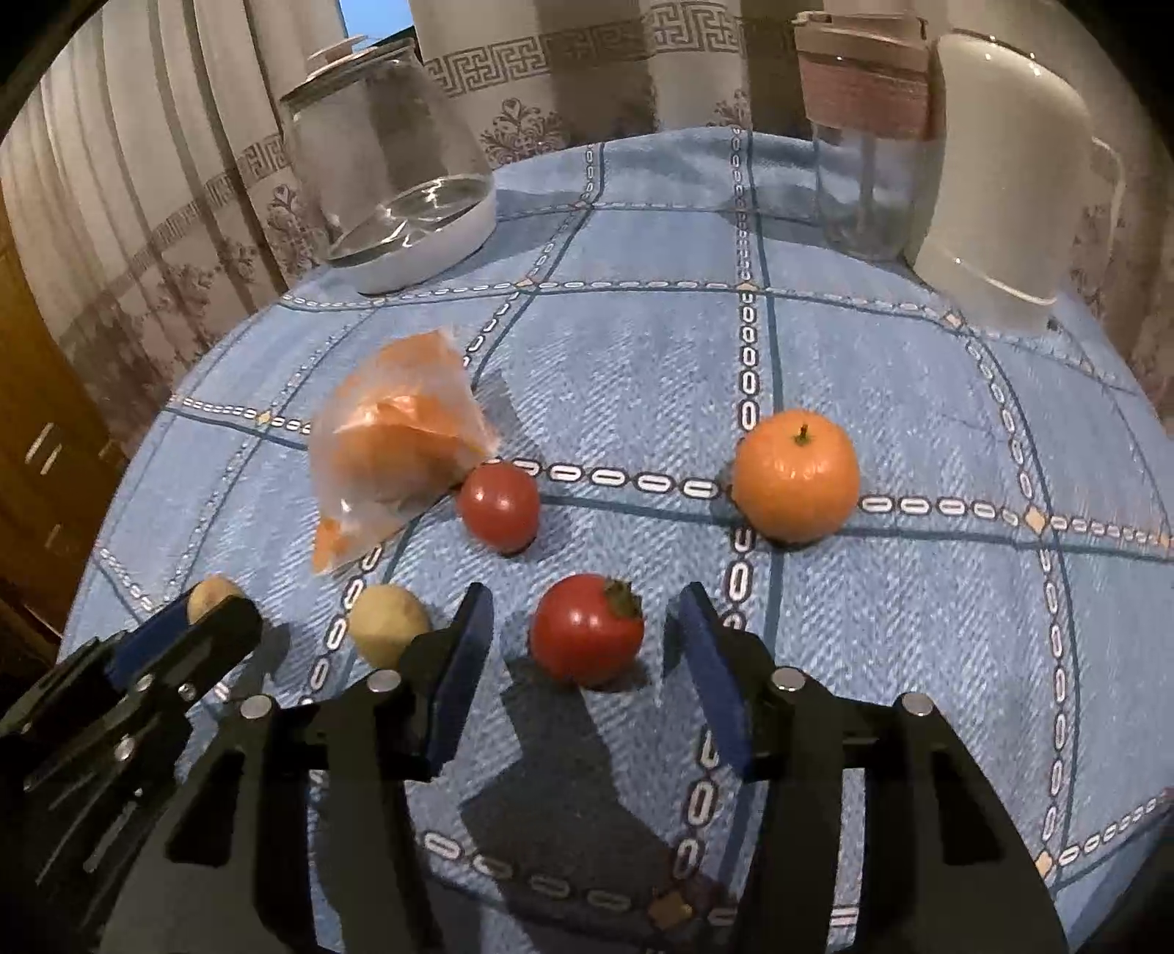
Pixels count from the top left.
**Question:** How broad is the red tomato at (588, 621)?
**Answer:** Something like 2.7 centimetres.

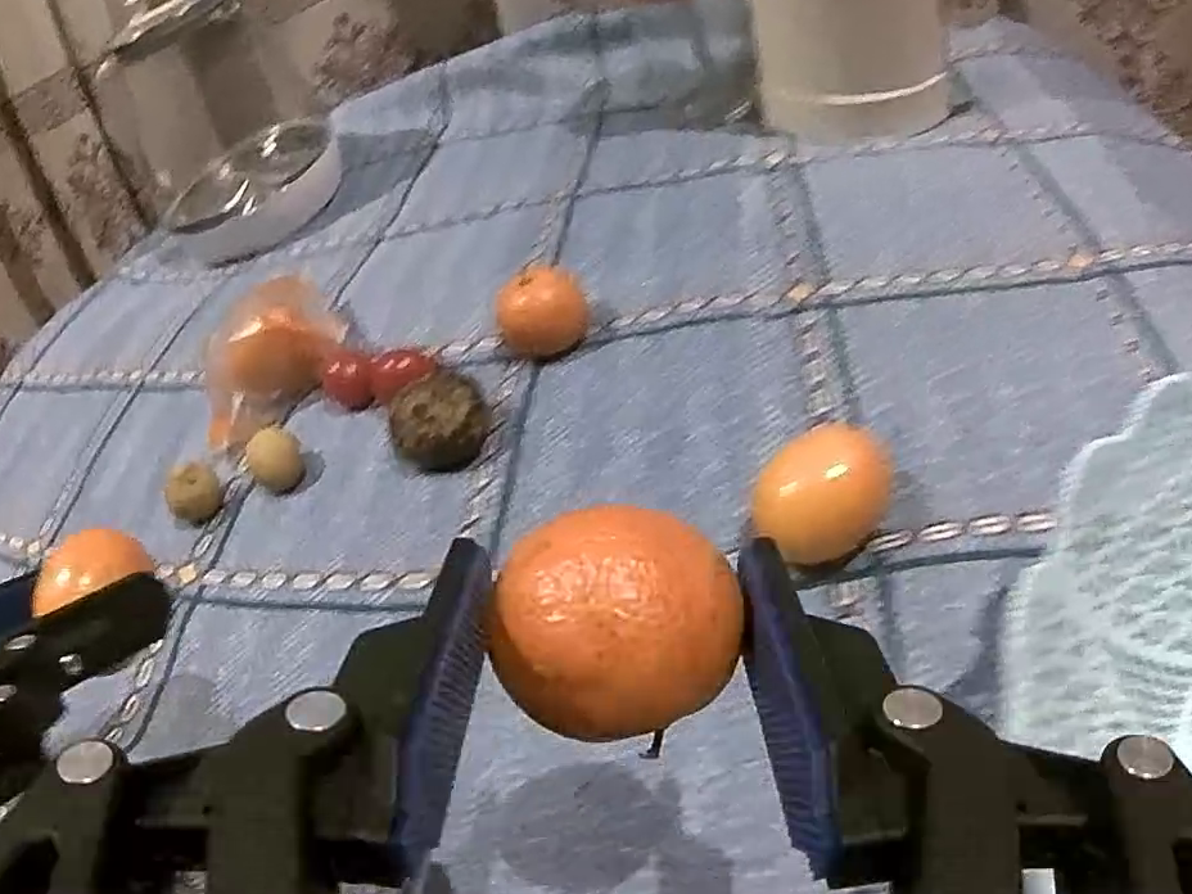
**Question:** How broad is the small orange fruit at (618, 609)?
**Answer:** Something like 3.5 centimetres.

